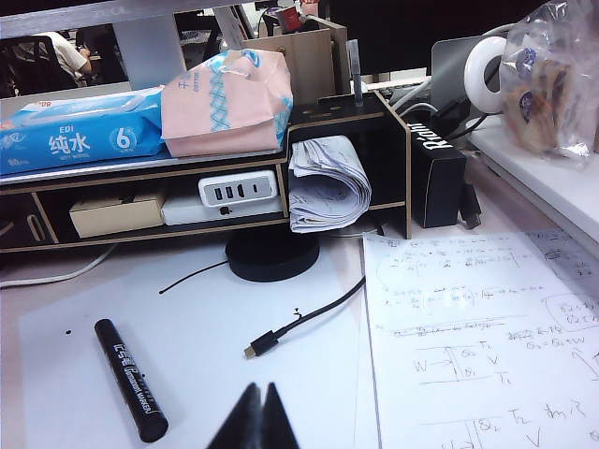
Depth of pixel (292, 397) from the viewer in cm? Roughly is fine. Number only.
29
I'm trying to figure out how much farther back pixel (83, 132) is than pixel (7, 372). Any idea in cm? Roughly is fine. Number only.
6
Pixel (318, 330) or pixel (347, 242), farther from camera?
pixel (347, 242)
So is pixel (197, 259) further from the camera than 100 centimetres, would you say? Yes or no?
No.
What's the distance to pixel (136, 386) from the camera position in cm? Roughly is fine. Number only.
30
